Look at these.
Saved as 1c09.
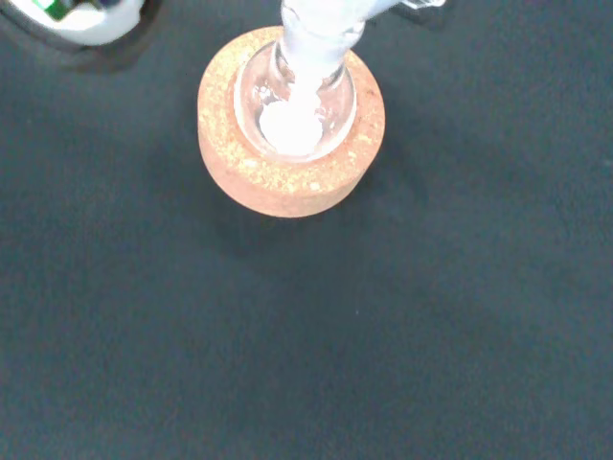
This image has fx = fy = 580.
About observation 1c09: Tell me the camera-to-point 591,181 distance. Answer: approx. 28.7 centimetres
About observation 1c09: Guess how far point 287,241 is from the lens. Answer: approx. 25.2 centimetres
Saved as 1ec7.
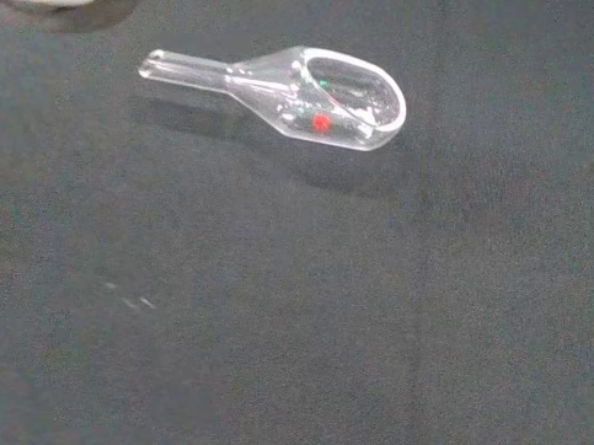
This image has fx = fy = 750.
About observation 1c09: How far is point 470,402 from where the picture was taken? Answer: approx. 24.4 centimetres
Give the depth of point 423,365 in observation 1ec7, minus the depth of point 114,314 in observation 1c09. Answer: 3.7 centimetres
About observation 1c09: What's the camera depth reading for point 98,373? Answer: approx. 22.4 centimetres
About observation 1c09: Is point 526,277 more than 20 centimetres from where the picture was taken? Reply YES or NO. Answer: YES
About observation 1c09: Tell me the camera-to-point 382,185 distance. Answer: approx. 26.8 centimetres
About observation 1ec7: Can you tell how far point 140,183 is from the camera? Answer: approx. 28.9 centimetres
